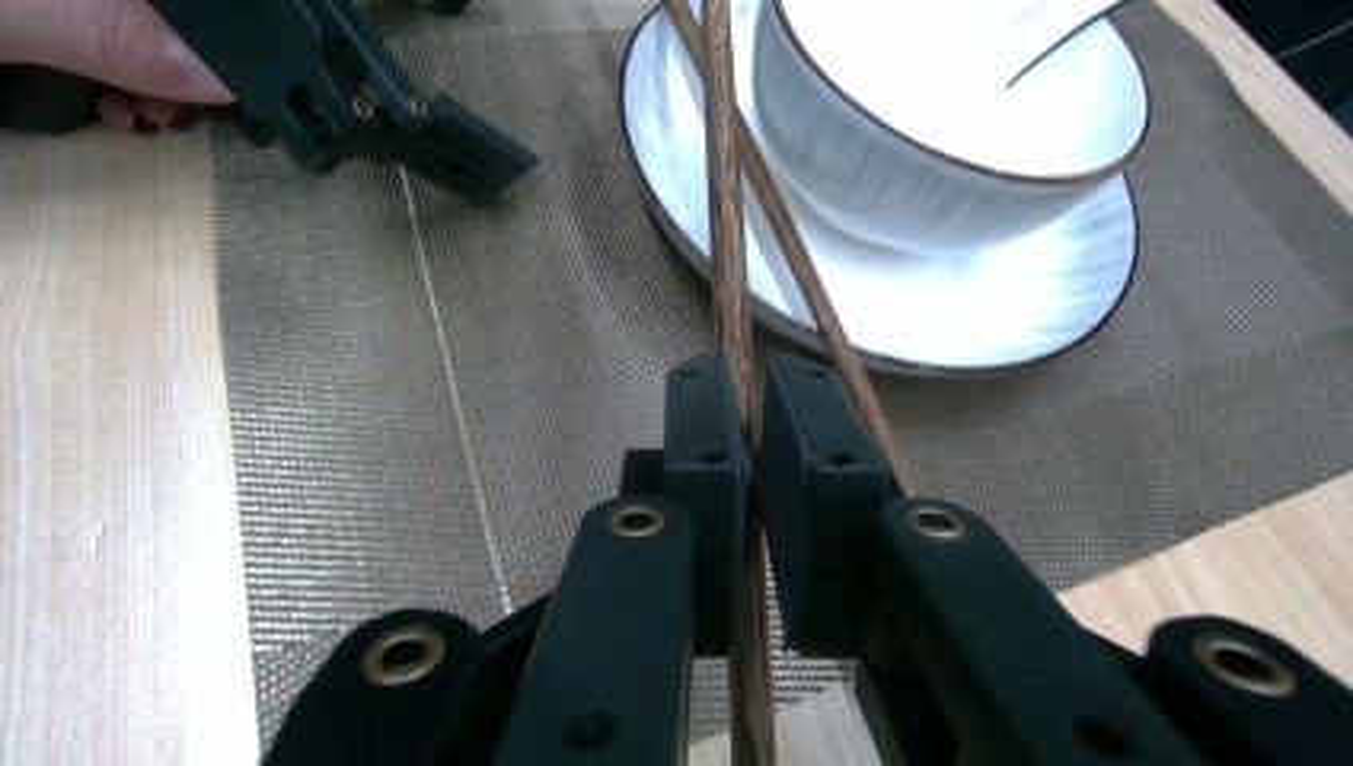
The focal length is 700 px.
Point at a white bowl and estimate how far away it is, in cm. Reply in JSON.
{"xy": [936, 154], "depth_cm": 16.6}
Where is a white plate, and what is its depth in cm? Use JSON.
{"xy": [971, 311], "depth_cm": 23.4}
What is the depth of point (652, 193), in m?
0.198
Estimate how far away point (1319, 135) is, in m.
0.345
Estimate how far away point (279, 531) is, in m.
0.168
